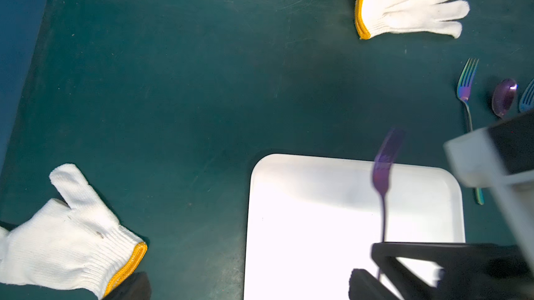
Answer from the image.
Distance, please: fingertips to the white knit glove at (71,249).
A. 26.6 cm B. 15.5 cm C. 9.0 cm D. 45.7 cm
A
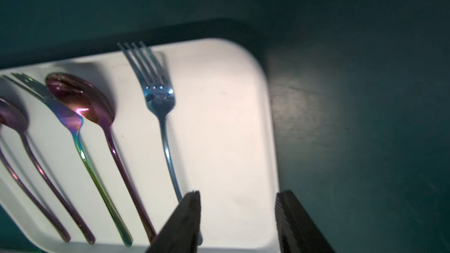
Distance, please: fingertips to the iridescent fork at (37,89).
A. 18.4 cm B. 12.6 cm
A
